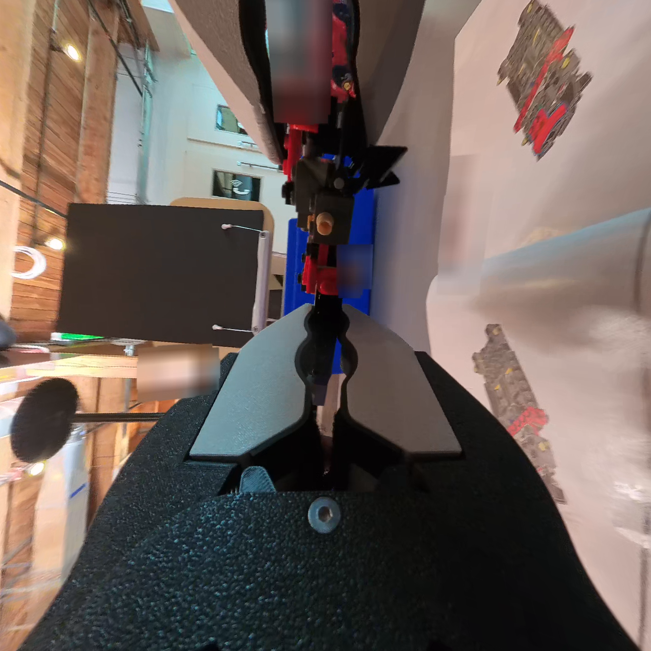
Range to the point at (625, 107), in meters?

Approx. 0.104 m.

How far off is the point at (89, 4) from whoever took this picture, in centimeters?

Approx. 350.1 cm.

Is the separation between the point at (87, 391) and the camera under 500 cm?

Yes.

